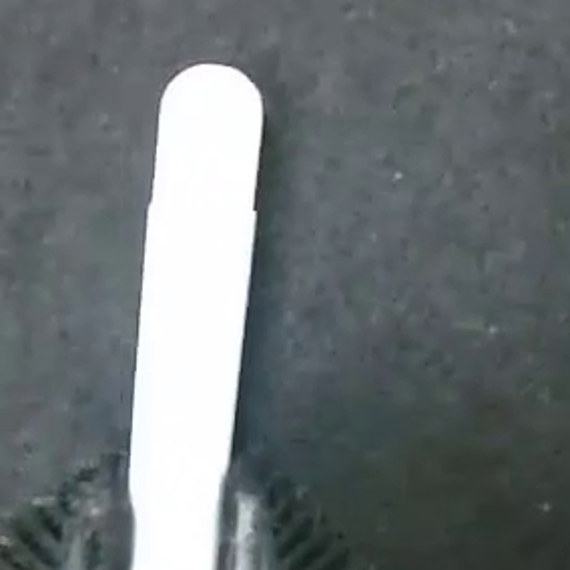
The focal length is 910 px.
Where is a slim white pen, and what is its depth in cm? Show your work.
Location: (195, 312)
Edge pixels: (128, 456), (229, 463)
Size in pixels = √((229 − 128)² + (463 − 456)²) = 101 px
Real size ≈ 1.4 cm
Depth = focal length × real size ÷ size in pixels = 910 × 1.4 ÷ 101 = 12.6 cm
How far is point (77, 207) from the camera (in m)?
0.118
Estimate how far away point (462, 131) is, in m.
0.111
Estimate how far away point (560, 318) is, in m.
0.116
